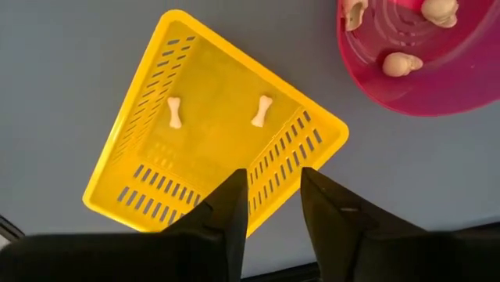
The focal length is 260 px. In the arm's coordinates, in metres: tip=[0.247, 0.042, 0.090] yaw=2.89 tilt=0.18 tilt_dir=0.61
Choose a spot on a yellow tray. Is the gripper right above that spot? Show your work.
Yellow tray: at (164, 164)
Where the gripper would land: (280, 105)
Error right in the picture ≈ -0.097 m
Error up in the picture ≈ -0.057 m
Picture right, in the arm's axes = (cos(yaw), sin(yaw)) = (cos(2.89), sin(2.89)) = (-0.969, 0.249)
Picture up, in the arm's axes = (-sin(yaw), cos(yaw)) = (-0.249, -0.969)
Move = error right × picture right + error up × picture up = -0.097 × (-0.969, 0.249) + (-0.057) × (-0.249, -0.969) = (0.108, 0.031) m
Goal = tip + move = (0.247, 0.042) + (0.108, 0.031) = (0.355, 0.073) m
Distance to move = √(0.108² + 0.031²) = 0.112 m
Lined up (within 0.02 m)? 0.112 ≥ 0.02, so no
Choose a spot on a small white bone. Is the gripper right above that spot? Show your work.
Small white bone: at (266, 101)
Where the gripper would land: (280, 105)
Error right in the picture ≈ -0.009 m
Error up in the picture ≈ 0.005 m
Picture right, in the arm's axes = (cos(yaw), sin(yaw)) = (cos(2.89), sin(2.89)) = (-0.969, 0.249)
Picture up, in the arm's axes = (-sin(yaw), cos(yaw)) = (-0.249, -0.969)
Move = error right × picture right + error up × picture up = -0.009 × (-0.969, 0.249) + 0.005 × (-0.249, -0.969) = (0.007, -0.007) m
Goal = tip + move = (0.247, 0.042) + (0.007, -0.007) = (0.254, 0.035) m
Distance to move = √(0.007² + (-0.007)²) = 0.010 m
Lined up (within 0.02 m)? 0.010 < 0.02, so yes
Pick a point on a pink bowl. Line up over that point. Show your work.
Pink bowl: at (454, 86)
Where the gripper would land: (280, 105)
Error right in the picture ≈ 0.105 m
Error up in the picture ≈ 0.023 m
Picture right, in the arm's axes = (cos(yaw), sin(yaw)) = (cos(2.89), sin(2.89)) = (-0.969, 0.249)
Picture up, in the arm's axes = (-sin(yaw), cos(yaw)) = (-0.249, -0.969)
Move = error right × picture right + error up × picture up = 0.105 × (-0.969, 0.249) + 0.023 × (-0.249, -0.969) = (-0.107, 0.004) m
Goal = tip + move = (0.247, 0.042) + (-0.107, 0.004) = (0.140, 0.046) m
Distance to move = √((-0.107)² + 0.004²) = 0.107 m
Lined up already (within 0.02 m)? 0.107 ≥ 0.02, so no
